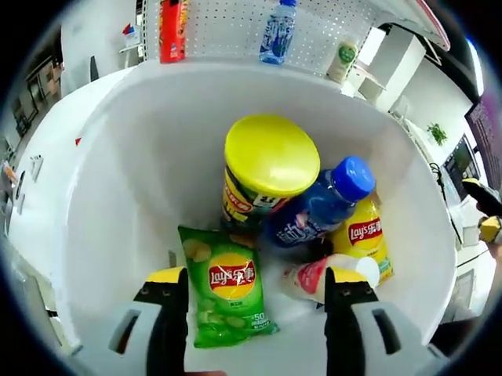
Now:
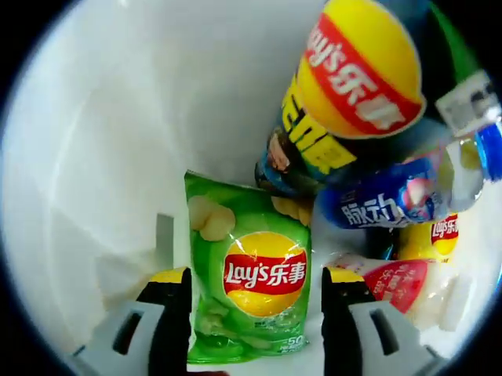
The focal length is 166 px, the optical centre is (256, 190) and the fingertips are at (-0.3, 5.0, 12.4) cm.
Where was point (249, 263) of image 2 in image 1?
[222, 270]
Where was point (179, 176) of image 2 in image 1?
[175, 229]
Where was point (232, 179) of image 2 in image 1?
[206, 227]
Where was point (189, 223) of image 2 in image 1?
[185, 255]
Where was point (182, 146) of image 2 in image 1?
[175, 212]
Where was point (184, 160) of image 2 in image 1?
[177, 219]
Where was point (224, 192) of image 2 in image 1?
[202, 234]
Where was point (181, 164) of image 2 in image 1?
[175, 222]
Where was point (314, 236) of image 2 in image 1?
[266, 256]
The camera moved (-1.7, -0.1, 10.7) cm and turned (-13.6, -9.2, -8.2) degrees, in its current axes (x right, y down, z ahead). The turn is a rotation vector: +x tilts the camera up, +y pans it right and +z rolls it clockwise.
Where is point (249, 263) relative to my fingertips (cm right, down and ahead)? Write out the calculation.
In image 1: (222, 270)
Lens distortion: too large to triangulate
Estimated depth: about 10.5 cm
Right of the camera: about -0.4 cm
Down from the camera: about 5.0 cm
From the fingertips = (right, down, depth) - fingertips = (-0.4, 5.0, 10.5) - (-0.3, 5.0, 12.4) = (-0.1, 0.0, -1.9) cm
Would the fingertips close on that exact spot? yes
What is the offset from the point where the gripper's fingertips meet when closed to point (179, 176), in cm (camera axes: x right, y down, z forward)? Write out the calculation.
In image 1: (175, 229)
Lens distortion: too large to triangulate
Estimated depth: about 13.7 cm
Right of the camera: about -6.9 cm
Down from the camera: about -1.2 cm
From the fingertips = (right, down, depth) - fingertips = (-6.9, -1.2, 13.7) - (-0.3, 5.0, 12.4) = (-6.6, -6.2, 1.3) cm
Would the fingertips close on that exact spot? no
